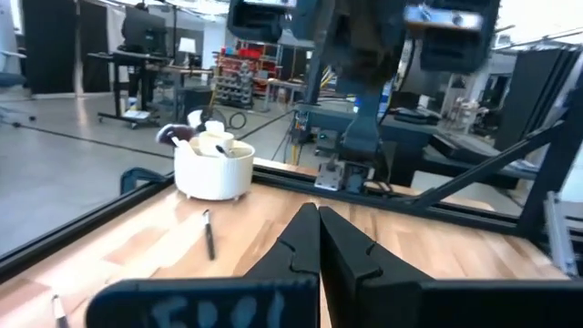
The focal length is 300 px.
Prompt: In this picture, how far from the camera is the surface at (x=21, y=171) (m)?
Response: Close to 2.35 meters.

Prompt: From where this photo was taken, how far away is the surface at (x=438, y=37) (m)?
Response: The surface at (x=438, y=37) sits about 0.20 meters away.

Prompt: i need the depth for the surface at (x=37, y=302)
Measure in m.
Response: Somewhere near 0.29 meters.

